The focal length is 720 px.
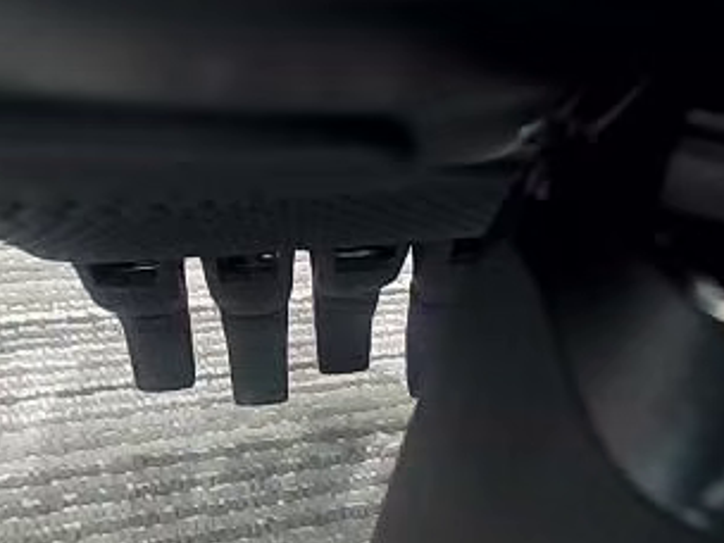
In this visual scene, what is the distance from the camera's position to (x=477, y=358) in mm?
72

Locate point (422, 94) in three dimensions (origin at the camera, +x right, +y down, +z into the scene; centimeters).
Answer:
(0.5, -1.5, 6.2)

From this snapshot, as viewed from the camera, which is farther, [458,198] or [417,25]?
[458,198]

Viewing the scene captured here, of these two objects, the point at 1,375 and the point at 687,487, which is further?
the point at 1,375

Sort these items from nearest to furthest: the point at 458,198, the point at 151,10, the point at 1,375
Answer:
the point at 151,10
the point at 458,198
the point at 1,375

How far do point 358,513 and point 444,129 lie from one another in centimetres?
14.5

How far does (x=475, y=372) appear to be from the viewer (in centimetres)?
7.2

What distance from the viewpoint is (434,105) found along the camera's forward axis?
6.3 centimetres

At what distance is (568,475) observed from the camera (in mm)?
61

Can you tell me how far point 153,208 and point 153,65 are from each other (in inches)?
0.86

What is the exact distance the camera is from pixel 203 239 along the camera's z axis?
83mm

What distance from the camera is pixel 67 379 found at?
0.619ft

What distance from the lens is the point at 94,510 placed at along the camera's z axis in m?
0.176

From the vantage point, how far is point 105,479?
7.07 inches

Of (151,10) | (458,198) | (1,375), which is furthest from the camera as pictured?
(1,375)

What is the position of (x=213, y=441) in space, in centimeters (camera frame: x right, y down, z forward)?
(-4.1, 4.6, 19.1)

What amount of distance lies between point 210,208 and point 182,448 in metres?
0.128

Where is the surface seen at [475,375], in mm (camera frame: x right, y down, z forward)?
(11, 10, 72)

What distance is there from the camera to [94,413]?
186mm

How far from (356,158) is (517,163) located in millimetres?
16

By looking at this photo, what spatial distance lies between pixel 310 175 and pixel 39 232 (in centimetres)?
3.2

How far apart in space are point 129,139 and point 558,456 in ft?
0.152

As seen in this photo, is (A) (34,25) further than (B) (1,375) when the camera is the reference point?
No
